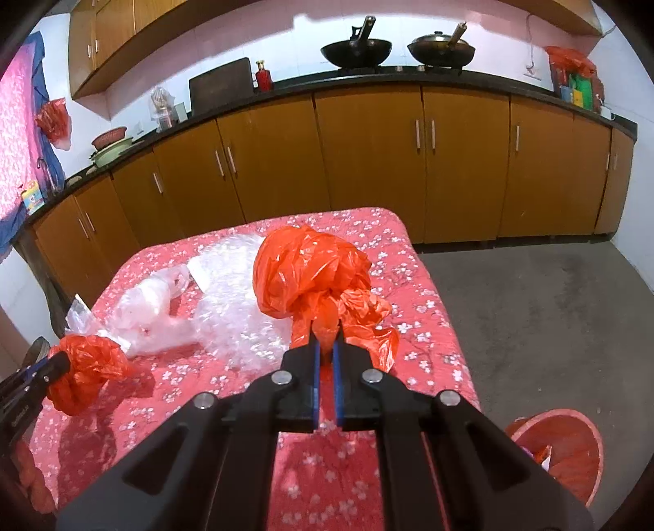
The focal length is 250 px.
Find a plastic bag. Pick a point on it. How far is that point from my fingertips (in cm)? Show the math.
Where the fingertips would meet: at (327, 335), depth ≈ 12.9 cm
Plastic bag: at (310, 277), depth ≈ 12.7 cm
Forward = object depth - fingertip depth = 12.7 - 12.9 = -0.2 cm
Right of the fingertips ≈ -0.9 cm
Down from the fingertips ≈ -3.1 cm
Straight-line distance = √(forward² + right² + down²) = √((-0.2)² + (-0.9)² + (-3.1)²) = 3.2 cm
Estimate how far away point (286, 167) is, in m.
0.898
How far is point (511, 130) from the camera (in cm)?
67.3
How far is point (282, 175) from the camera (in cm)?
92.0
